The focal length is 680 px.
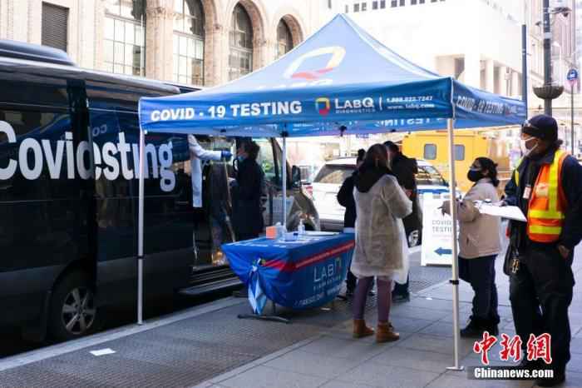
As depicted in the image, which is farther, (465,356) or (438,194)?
(438,194)

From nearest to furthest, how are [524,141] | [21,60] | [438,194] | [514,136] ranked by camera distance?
[524,141] → [21,60] → [438,194] → [514,136]

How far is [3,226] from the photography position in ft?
19.0

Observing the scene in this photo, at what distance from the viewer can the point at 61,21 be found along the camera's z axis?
82.5ft

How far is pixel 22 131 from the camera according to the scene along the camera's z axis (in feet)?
19.7

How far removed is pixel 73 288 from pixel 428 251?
6.09 meters

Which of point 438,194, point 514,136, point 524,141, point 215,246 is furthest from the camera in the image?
point 514,136

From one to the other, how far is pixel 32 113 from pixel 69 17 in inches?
822

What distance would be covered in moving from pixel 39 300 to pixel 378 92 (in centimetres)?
357

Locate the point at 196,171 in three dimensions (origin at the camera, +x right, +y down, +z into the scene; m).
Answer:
(-1.12, -0.27, 8.07)

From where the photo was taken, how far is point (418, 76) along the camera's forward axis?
5824 millimetres

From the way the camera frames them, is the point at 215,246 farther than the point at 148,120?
Yes

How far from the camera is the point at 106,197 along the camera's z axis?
6.78 m

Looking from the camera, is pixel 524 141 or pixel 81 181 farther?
pixel 81 181

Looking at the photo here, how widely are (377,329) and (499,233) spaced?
147cm

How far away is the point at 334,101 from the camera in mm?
5895

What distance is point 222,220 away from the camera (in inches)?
358

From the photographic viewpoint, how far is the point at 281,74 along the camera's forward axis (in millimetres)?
6727

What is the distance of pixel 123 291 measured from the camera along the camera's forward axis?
23.2 feet

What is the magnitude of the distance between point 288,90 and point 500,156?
1820 cm

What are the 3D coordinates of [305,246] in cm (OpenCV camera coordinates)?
(15, 54, 701)

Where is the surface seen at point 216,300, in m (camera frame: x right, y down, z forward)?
(-0.93, 1.33, 8.48)

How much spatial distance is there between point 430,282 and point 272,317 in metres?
3.22
